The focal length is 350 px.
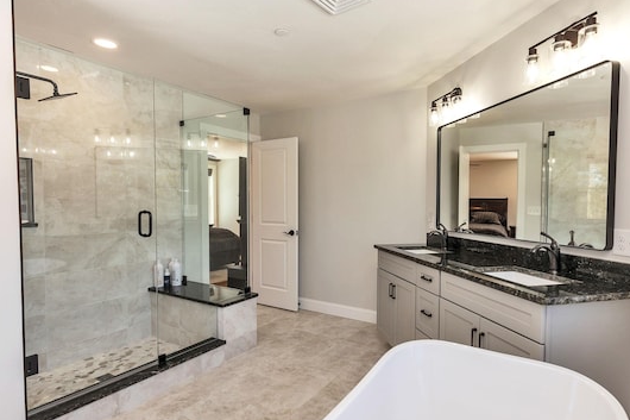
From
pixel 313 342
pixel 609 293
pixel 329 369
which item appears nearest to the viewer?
pixel 609 293

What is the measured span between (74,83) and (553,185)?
3.42m

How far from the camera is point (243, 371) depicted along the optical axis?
2646mm

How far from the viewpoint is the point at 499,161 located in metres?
2.46

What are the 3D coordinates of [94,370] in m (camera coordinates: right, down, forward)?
(-1.63, 1.20, 2.71)

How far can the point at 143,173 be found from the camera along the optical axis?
10.7 ft

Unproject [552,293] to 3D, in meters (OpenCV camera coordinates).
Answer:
(1.02, 0.36, 1.44)

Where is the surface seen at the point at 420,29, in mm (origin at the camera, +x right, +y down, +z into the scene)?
(679, -1154, 2255)

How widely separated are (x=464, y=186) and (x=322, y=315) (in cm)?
212

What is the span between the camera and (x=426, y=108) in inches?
134

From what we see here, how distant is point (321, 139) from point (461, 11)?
2.22 meters

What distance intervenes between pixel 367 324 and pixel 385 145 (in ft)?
6.15

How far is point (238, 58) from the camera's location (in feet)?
9.20

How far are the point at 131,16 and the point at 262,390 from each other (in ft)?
8.10

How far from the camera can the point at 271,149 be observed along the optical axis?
4.26 metres

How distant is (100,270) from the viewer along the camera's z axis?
3022 millimetres

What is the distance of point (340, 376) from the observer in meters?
2.54

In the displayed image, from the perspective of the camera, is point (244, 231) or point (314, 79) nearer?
point (314, 79)

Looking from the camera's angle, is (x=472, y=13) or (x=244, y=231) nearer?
(x=472, y=13)

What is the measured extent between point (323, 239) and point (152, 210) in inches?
70.5

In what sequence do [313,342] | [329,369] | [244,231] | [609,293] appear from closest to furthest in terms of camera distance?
[609,293] < [329,369] < [313,342] < [244,231]

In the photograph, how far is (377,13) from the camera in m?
2.08

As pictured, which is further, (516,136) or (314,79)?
(314,79)
